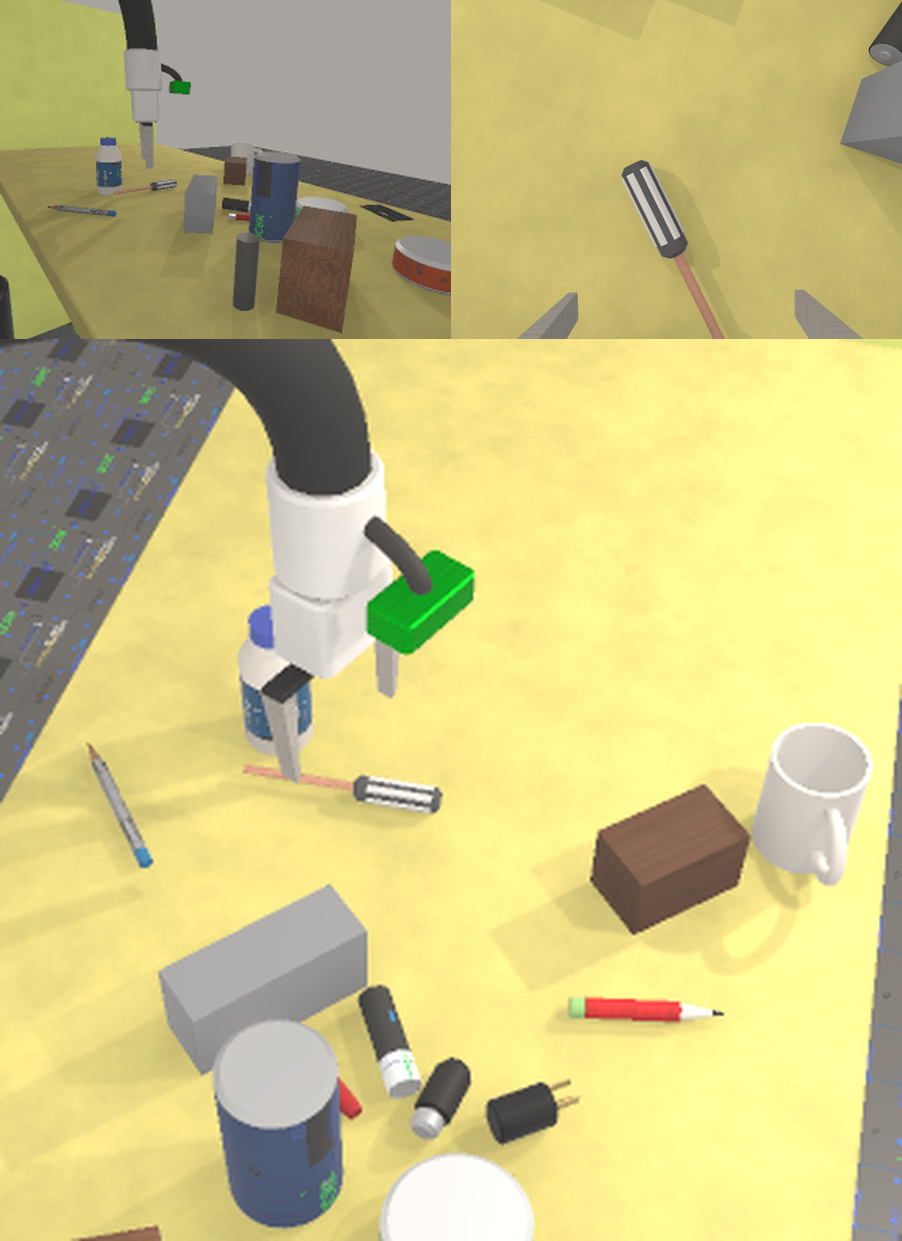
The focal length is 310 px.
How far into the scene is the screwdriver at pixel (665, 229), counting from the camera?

18.2cm

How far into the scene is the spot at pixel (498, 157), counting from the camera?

20.0cm

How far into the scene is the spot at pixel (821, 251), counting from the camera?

20.2cm

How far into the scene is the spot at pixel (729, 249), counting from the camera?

20.2cm

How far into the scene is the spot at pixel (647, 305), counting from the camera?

20.2cm

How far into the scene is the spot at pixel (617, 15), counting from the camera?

19.9cm

